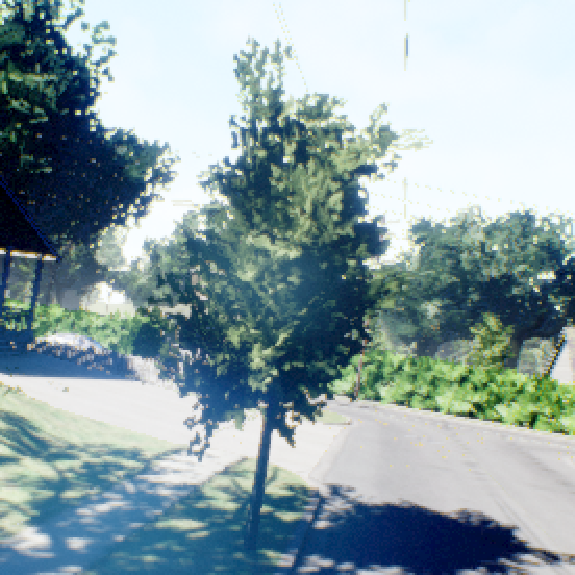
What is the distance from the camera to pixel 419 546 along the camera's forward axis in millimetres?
10986

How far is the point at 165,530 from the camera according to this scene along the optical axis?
29.4ft

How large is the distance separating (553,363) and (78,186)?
52.0 meters

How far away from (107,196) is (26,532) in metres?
72.7

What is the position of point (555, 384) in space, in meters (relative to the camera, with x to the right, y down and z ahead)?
(16.11, 6.10, 42.70)

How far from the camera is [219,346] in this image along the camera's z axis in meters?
8.52

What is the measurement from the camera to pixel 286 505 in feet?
38.4

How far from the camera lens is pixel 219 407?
8.73m

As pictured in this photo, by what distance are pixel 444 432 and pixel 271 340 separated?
2521 centimetres

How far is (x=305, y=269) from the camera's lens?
861 centimetres

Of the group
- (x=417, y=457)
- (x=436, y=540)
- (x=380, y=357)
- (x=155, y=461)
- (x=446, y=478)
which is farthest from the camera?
(x=380, y=357)

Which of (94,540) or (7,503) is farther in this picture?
(7,503)

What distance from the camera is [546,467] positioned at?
24.9 m

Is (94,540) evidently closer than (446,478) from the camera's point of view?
Yes

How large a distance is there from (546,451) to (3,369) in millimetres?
23562

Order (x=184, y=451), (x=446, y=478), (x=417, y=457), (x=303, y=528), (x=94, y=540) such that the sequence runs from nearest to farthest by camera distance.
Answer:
1. (x=94, y=540)
2. (x=303, y=528)
3. (x=184, y=451)
4. (x=446, y=478)
5. (x=417, y=457)

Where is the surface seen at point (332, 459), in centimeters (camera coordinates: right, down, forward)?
(116, 472, 1811)

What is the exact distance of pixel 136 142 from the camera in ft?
247

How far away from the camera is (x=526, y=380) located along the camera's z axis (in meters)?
43.5

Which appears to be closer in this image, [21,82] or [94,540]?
[94,540]

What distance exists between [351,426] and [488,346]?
41032mm

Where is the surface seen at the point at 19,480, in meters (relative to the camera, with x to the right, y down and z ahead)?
(-4.45, 3.21, 10.43)

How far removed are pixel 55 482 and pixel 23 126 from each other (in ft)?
199
